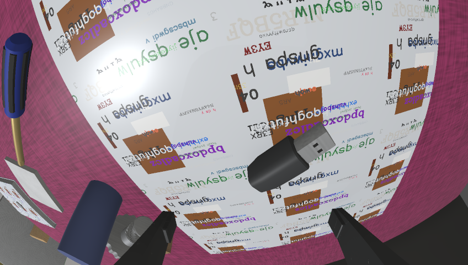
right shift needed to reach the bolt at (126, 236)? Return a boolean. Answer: False
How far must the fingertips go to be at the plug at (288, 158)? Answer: roughly 5.2 cm
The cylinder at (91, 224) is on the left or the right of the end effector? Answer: Left, I think.
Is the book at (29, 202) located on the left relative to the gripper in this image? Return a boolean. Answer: True
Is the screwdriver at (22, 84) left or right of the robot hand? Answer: The answer is left.
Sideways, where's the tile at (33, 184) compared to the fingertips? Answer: For the tile at (33, 184): 26.2 cm to the left.
